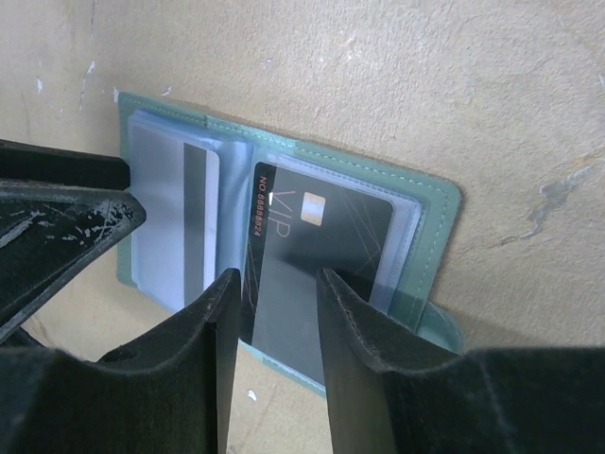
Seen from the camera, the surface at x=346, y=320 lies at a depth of 9.4 centimetres.
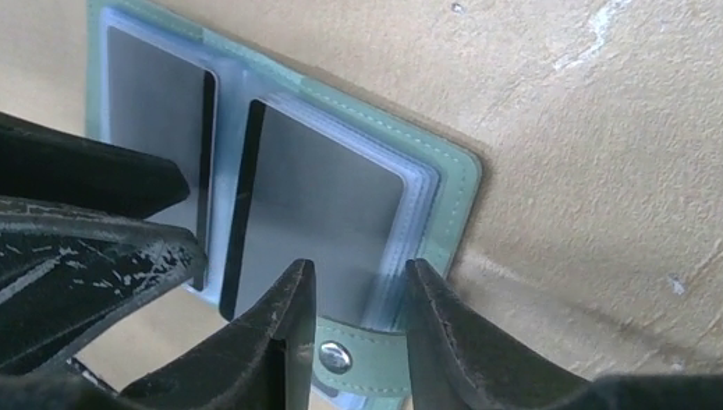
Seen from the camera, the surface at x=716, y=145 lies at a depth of 11.8 centimetres.
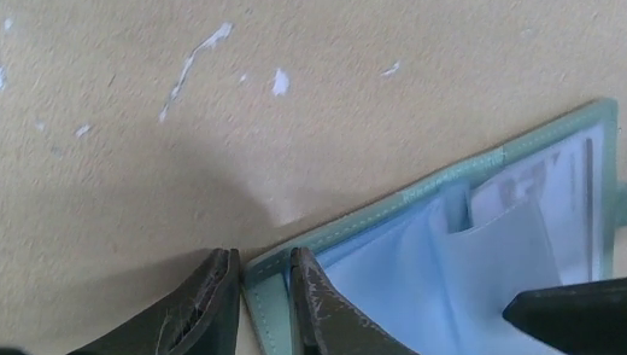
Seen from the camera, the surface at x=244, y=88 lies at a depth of 14.0 centimetres.
